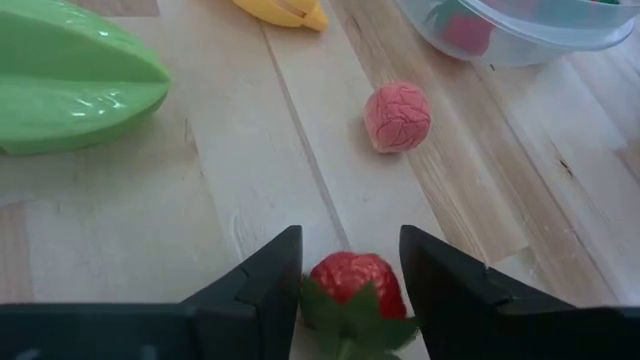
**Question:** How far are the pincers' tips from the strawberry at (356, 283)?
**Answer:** 0.7 inches

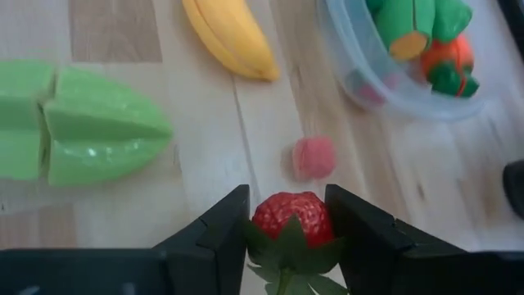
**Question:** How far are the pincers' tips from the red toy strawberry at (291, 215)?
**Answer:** 0.9 inches

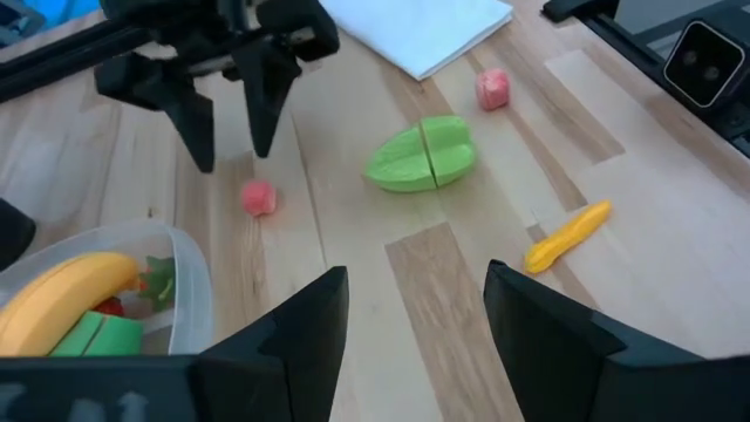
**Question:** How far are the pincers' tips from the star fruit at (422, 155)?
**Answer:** 6.1 inches

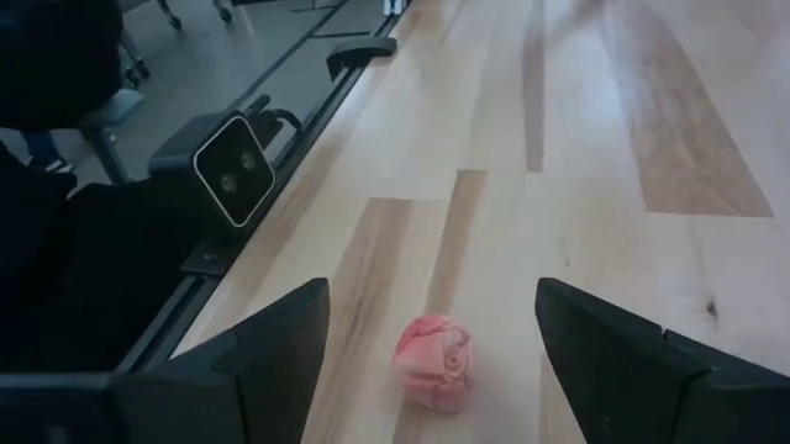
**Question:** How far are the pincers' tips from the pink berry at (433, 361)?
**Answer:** 0.9 inches

